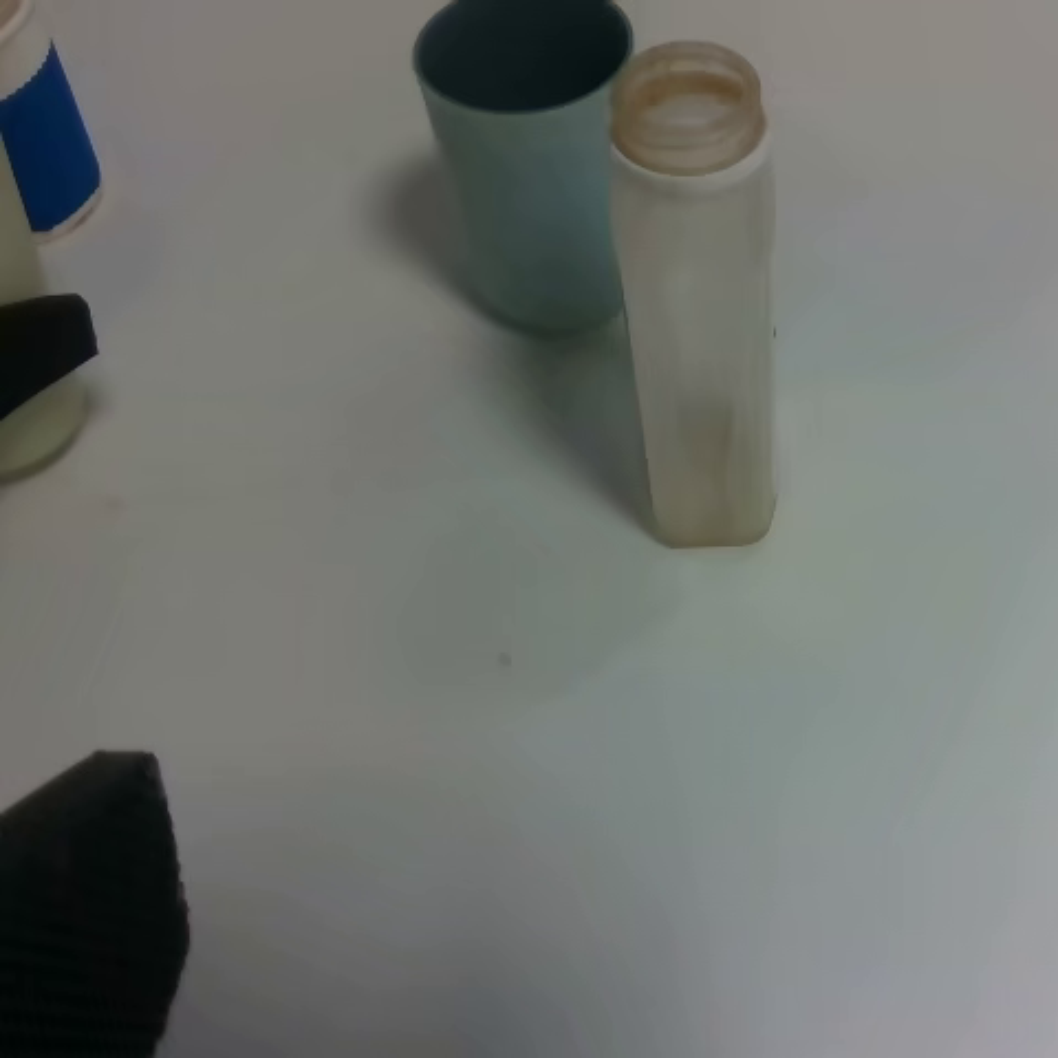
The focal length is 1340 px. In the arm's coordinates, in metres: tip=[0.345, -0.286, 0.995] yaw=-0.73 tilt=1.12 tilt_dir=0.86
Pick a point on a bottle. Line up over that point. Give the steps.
Bottle: pixel (693, 175)
Spot straight below the gripper: below the picture
Gap right in the picture ≈ -0.003 m
Gap up in the picture ≈ 0.207 m
Picture right, in the arm's axes = (cos(yaw), sin(yaw)) = (cos(-0.73), sin(-0.73)) = (0.745, -0.667)
Picture up, in the arm's axes = (-sin(yaw), cos(yaw)) = (0.667, 0.745)
Move = gap right × picture right + gap up × picture up = -0.003 × (0.745, -0.667) + 0.207 × (0.667, 0.745) = (0.136, 0.156) m
New position = tip + move = (0.345, -0.286) + (0.136, 0.156) = (0.481, -0.130) m
Distance to move = √(0.136² + 0.156²) = 0.207 m
Lined up before moving (within 0.02 m)? 0.207 ≥ 0.02, so no
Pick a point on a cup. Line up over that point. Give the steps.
Cup: pixel (516, 76)
Spot straight below the gripper: below the picture
Gap right in the picture ≈ -0.061 m
Gap up in the picture ≈ 0.359 m
Picture right, in the arm's axes = (cos(yaw), sin(yaw)) = (cos(-0.73), sin(-0.73)) = (0.745, -0.667)
Picture up, in the arm's axes = (-sin(yaw), cos(yaw)) = (0.667, 0.745)
Move = gap right × picture right + gap up × picture up = -0.061 × (0.745, -0.667) + 0.359 × (0.667, 0.745) = (0.194, 0.308) m
New position = tip + move = (0.345, -0.286) + (0.194, 0.308) = (0.539, 0.022) m
Distance to move = √(0.194² + 0.308²) = 0.364 m
Lined up before moving (within 0.02 m)? 0.364 ≥ 0.02, so no
